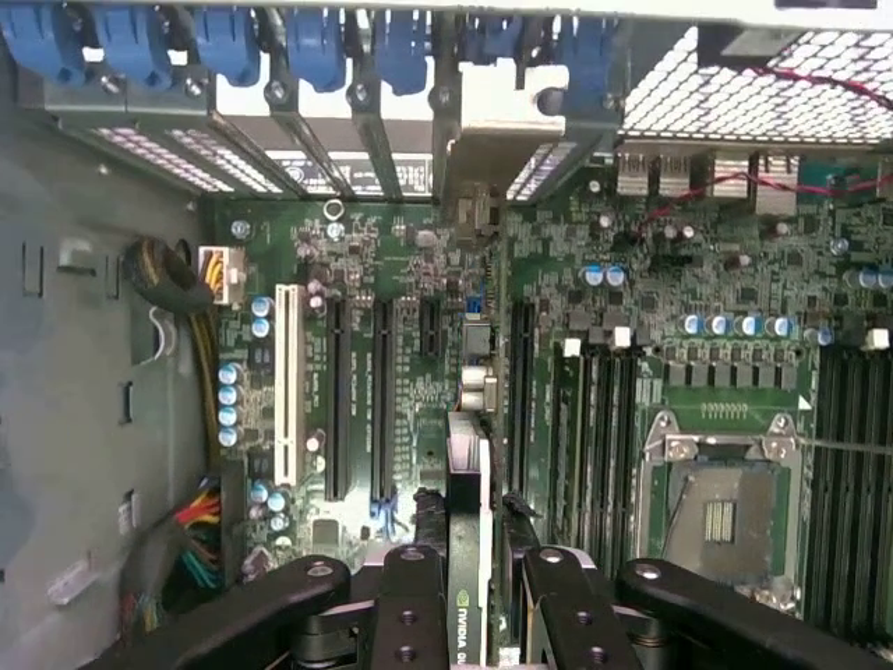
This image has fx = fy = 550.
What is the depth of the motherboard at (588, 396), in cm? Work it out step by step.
True span ≈ 28.3 cm
Edge pixels: (219, 396), (849, 396)
Span in pixels = 849 − 219 = 630 px
Depth = focal length × true span ÷ span in pixels = 550 × 28.3 ÷ 630 = 24.7 cm
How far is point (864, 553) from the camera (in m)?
0.26
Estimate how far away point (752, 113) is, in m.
0.18
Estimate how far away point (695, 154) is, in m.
0.22
